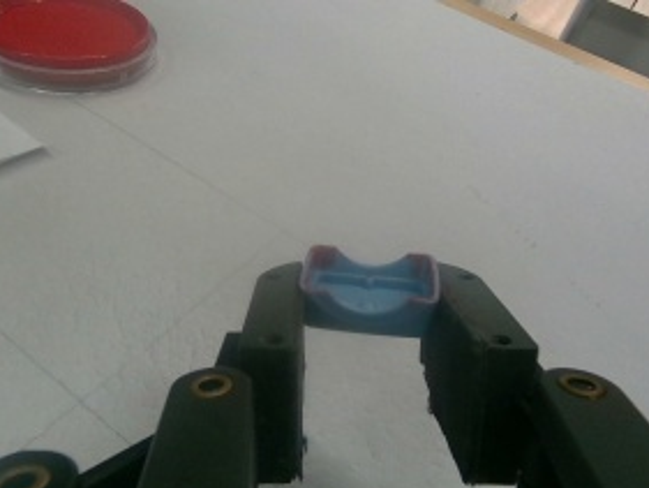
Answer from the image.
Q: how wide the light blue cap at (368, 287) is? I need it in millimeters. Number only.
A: 11
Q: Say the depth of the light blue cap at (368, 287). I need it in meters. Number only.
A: 0.082
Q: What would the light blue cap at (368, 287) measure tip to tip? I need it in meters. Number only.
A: 0.022
